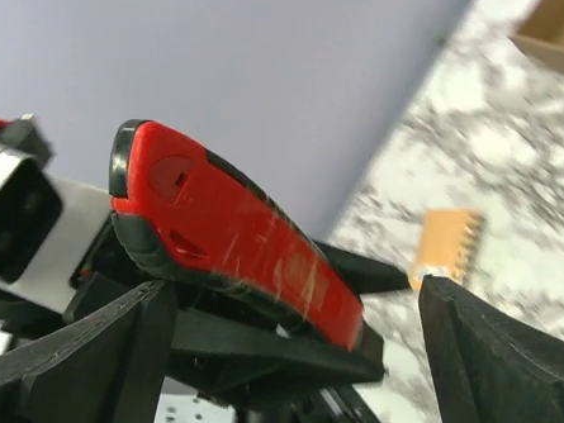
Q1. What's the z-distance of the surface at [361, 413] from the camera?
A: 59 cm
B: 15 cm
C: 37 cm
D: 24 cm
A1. A

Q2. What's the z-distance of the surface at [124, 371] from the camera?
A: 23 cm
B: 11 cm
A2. B

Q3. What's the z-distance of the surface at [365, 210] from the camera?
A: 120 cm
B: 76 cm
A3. B

